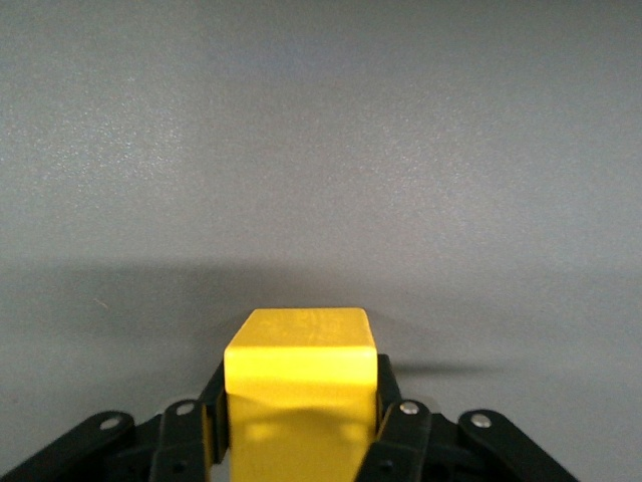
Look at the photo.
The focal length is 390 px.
As far as I can tell, the surface at <560, 439> is 18.2 cm from the camera.
Between the surface at <412, 462> and the surface at <172, 72>, the one closer to the camera is the surface at <412, 462>.
Measured in 3D, the distance from the surface at <560, 439> to the surface at <445, 173> is 13.7 cm.
The distance between the camera and the surface at <17, 397> comes out to 17.3 cm.
The estimated depth of the surface at <607, 314> from the camera is 17.9 cm.
Looking through the camera, the surface at <445, 173> is about 17.2 cm away.
Measured from the camera, the surface at <356, 344> is 12.7 cm away.
The estimated distance from the surface at <17, 397> to the surface at <172, 72> is 16.0 cm.
